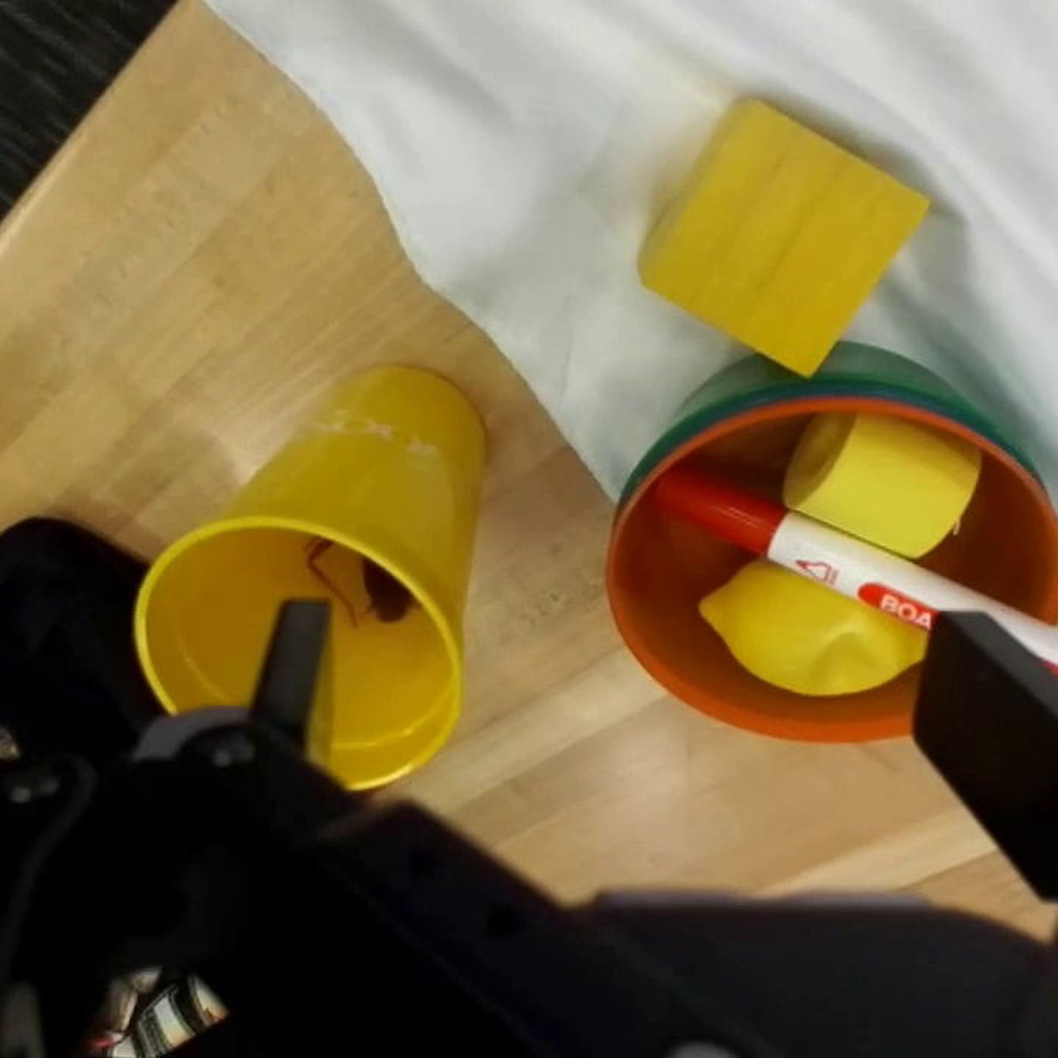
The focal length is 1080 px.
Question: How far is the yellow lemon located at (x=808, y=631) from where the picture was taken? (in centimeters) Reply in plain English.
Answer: Depth: 31.1 cm.

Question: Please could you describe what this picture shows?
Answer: A black gripper is over a wooden surface partly covered by a white cloth, with a yellow cup lying on its side, a yellow cube, and stacked bowls holding a marker, a lemon-like object and a yellow cylinder.

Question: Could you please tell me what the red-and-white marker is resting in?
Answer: The marker is resting in the orange bowl at the top of a stack of bowls.

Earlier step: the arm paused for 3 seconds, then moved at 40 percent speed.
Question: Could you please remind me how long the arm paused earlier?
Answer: The arm paused for 3 seconds.

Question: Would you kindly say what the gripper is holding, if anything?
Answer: The gripper's jaws are open and it doesn't appear to be holding anything.

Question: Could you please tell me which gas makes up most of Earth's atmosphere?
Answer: Nitrogen gas

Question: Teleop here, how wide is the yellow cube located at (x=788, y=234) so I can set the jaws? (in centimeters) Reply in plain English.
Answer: Looks like 5.3 cm.

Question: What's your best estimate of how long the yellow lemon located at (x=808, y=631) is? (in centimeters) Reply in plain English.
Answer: I'd say 5.9 cm.

